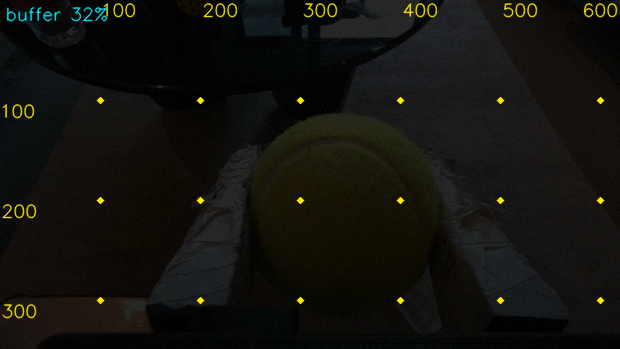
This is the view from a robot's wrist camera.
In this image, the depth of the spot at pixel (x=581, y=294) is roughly 0.686 m.
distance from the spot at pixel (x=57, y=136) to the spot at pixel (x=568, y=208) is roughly 1.460 m
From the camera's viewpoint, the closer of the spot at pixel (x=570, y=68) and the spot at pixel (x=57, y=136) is the spot at pixel (x=57, y=136).
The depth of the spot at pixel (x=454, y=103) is 0.990 m.
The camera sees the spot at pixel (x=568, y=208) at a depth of 0.796 m.
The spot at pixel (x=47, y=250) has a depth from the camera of 0.753 m.
